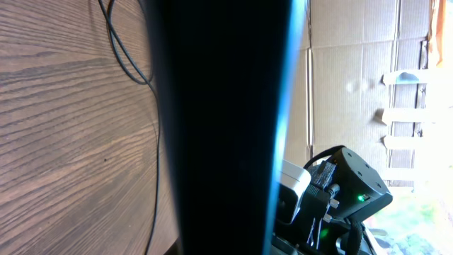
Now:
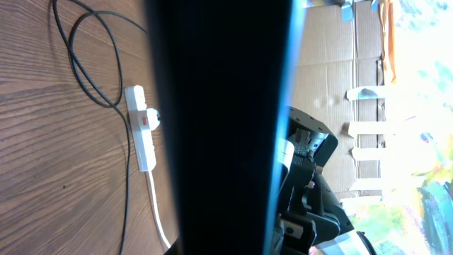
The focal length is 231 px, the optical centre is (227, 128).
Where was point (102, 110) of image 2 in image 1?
[137, 87]
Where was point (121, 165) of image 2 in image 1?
[153, 142]
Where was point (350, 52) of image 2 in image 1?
[391, 31]
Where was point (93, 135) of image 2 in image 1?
[129, 111]
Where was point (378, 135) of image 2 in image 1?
[415, 123]
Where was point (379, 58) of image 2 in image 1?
[424, 38]
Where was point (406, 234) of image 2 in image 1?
[437, 229]
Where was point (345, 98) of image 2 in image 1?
[381, 82]
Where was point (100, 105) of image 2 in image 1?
[135, 81]
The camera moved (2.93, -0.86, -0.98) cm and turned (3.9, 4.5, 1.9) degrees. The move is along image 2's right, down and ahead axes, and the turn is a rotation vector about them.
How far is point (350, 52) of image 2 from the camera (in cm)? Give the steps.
In image 1: (391, 31)
Lens distortion: small
Corrected for the turn = (391, 31) rotated by (-3.9, -4.5, -1.9) degrees = (359, 49)
Disparity in x = 359 − 350 = 9 px, too small to triangulate
Depth ≈ 89.5 cm
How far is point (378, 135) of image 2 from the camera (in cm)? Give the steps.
In image 1: (415, 123)
Lens distortion: small
Corrected for the turn = (415, 123) rotated by (-3.9, -4.5, -1.9) degrees = (387, 133)
Disparity in x = 387 − 378 = 9 px, too small to triangulate
Depth ≈ 95.5 cm
